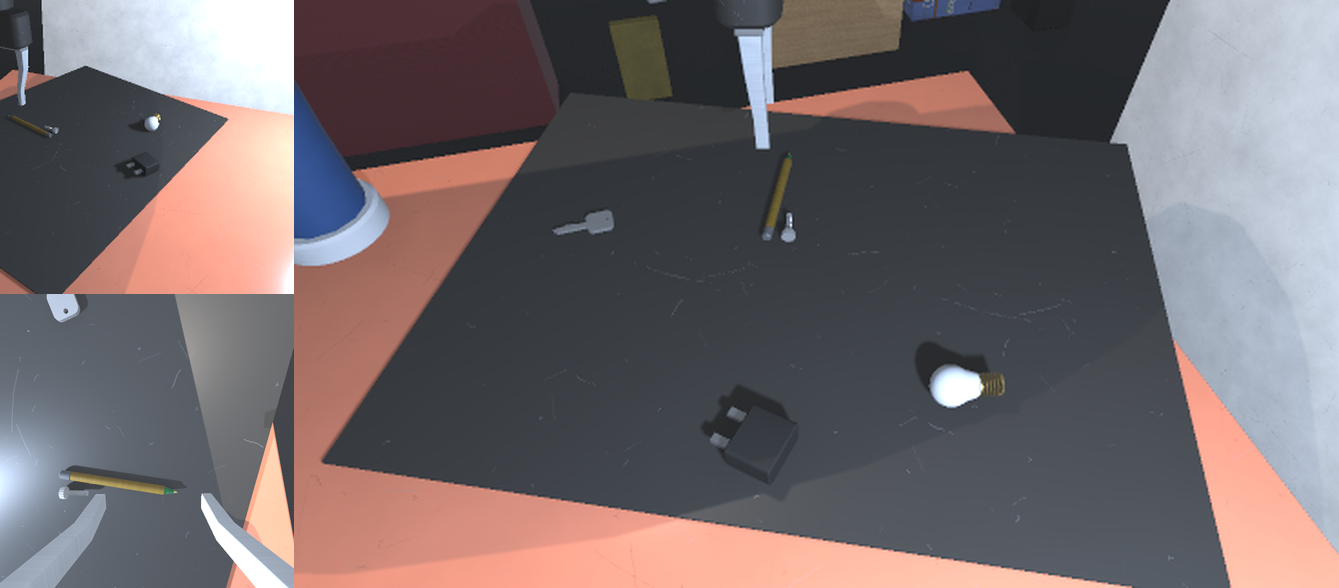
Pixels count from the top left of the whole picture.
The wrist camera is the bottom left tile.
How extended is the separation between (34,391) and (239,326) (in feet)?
0.607

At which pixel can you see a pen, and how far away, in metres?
(115, 482), 0.172 metres

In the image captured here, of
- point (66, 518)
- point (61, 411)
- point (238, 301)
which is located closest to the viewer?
point (238, 301)

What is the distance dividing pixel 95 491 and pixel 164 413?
106 millimetres

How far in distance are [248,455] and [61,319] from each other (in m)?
0.198

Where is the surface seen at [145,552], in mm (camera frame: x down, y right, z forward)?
(121, -2, 196)

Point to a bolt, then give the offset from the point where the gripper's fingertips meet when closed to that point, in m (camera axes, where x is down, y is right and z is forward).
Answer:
[66,492], offset (0.010, -0.084, 0.058)

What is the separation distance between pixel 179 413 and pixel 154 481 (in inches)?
2.73

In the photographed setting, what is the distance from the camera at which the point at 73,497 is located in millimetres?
190

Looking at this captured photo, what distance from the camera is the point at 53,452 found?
0.180m

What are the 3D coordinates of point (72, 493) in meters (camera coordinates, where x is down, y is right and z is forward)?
(0.052, -0.074, 0.179)

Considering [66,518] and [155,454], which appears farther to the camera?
[66,518]

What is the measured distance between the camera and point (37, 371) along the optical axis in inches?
6.45

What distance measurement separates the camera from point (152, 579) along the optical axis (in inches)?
8.01

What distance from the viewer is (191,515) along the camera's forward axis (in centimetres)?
18.2

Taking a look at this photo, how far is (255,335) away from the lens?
0.466 feet

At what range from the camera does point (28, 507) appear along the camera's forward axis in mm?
198

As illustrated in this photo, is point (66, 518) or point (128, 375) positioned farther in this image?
point (66, 518)

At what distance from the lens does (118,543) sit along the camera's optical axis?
197 mm
